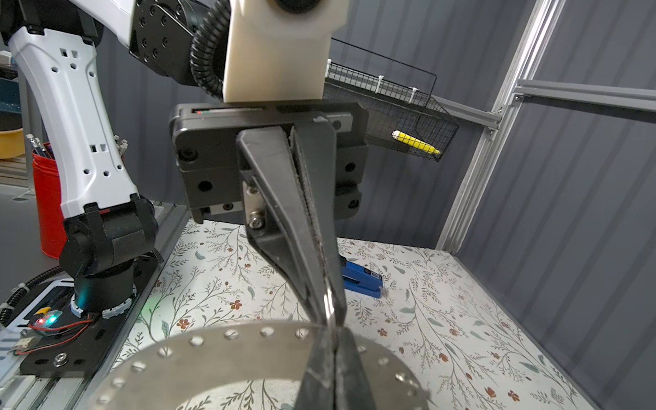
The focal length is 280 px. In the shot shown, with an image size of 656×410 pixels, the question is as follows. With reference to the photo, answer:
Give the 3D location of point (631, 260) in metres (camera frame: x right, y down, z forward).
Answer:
(0.514, 0.087, 0.470)

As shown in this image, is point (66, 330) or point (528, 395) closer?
point (66, 330)

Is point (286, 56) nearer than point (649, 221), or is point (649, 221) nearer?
point (286, 56)

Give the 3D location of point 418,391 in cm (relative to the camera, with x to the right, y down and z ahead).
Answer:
(3.1, 6.0, 10.1)

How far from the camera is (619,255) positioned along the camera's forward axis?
484mm

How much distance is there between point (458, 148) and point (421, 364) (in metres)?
0.536

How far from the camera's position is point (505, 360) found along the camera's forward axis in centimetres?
51.0

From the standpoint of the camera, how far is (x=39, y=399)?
1.009ft

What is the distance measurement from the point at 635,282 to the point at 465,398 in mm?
342

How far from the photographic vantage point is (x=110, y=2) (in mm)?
250

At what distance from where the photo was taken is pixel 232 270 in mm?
537

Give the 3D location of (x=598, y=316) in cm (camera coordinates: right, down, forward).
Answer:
(48.7, 18.6, 50.9)

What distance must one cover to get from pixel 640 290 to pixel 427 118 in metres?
0.485

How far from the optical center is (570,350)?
54.8cm

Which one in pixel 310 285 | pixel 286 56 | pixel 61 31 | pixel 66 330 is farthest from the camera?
pixel 66 330

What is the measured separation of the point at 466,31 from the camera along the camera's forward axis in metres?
0.641

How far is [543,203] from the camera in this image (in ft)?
2.035

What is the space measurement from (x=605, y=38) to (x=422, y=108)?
0.363m

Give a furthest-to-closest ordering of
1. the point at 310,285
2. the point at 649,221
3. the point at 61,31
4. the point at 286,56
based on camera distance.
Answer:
the point at 649,221 → the point at 61,31 → the point at 286,56 → the point at 310,285

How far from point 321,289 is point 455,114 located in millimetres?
727

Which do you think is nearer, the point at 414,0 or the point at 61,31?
the point at 61,31

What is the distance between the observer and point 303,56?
129mm

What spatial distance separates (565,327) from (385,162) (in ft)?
1.621
